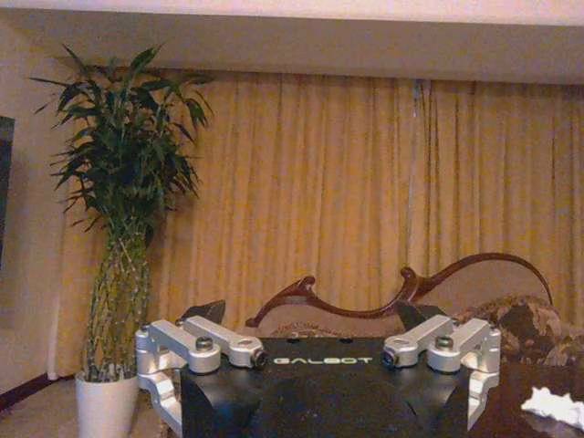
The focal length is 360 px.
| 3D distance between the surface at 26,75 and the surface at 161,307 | 1.72 m |
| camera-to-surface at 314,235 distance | 2.59 m |
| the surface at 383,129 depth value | 2.62 m |
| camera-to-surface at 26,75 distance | 2.21 m |
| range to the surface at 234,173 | 2.63 m |
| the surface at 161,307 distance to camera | 2.55 m |
